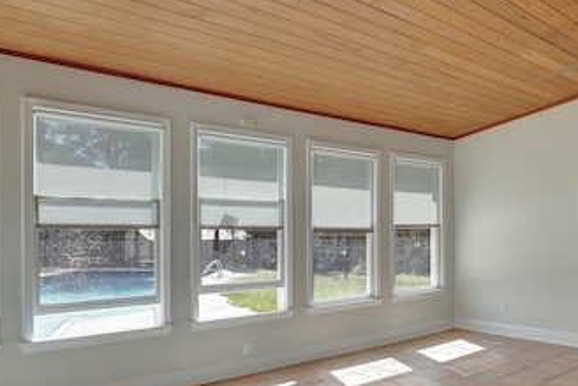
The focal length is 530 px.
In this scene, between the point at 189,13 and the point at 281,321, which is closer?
the point at 189,13

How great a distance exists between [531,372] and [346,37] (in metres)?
3.41

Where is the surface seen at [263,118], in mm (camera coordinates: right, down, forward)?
(-233, -686, 5141)

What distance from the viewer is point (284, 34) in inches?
153

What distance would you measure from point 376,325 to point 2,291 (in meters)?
3.80

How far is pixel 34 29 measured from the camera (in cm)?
358

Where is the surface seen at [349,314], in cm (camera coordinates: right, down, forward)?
(67, 134, 569)

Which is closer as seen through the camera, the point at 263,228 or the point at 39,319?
the point at 39,319

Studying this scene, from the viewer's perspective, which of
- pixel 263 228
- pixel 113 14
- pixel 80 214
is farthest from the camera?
pixel 263 228

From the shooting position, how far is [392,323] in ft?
20.0

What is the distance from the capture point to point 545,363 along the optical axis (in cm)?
499

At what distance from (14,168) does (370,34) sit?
8.90 feet

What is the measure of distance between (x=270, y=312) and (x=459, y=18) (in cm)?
302

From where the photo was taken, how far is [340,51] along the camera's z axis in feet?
13.9

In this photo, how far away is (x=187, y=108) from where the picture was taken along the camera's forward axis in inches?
184

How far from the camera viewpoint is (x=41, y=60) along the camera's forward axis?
3.98 meters

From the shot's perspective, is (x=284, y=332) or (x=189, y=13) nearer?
(x=189, y=13)

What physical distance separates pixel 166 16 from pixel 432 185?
4.36 meters

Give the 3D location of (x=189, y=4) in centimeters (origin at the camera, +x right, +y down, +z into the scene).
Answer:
(-60, -114, 341)

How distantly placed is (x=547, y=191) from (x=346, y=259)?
98.1 inches

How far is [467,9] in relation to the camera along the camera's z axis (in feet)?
12.3

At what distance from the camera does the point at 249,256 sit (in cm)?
501

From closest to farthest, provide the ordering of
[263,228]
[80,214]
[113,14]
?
[113,14], [80,214], [263,228]
